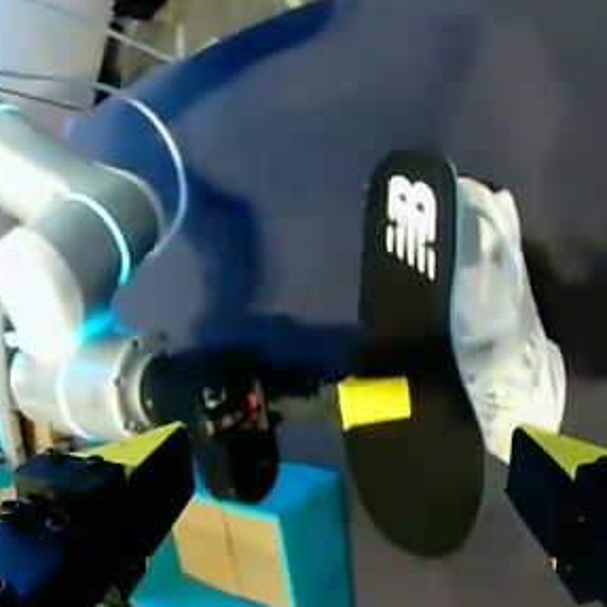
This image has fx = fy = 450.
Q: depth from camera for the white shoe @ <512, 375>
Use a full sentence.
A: From where the picture was taken, the white shoe @ <512, 375> is about 352 millimeters away.
